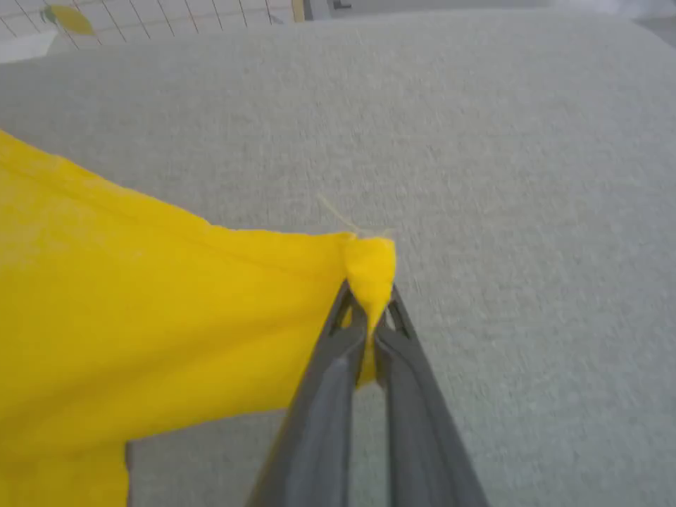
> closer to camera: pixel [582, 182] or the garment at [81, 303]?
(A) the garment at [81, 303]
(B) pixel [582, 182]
A
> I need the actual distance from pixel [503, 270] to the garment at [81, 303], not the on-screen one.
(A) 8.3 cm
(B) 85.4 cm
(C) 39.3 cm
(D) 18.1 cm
D
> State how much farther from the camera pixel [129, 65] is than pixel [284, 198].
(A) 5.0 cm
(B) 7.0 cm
B
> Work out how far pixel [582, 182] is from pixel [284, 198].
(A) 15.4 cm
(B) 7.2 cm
A
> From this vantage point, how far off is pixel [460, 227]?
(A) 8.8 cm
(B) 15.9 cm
B
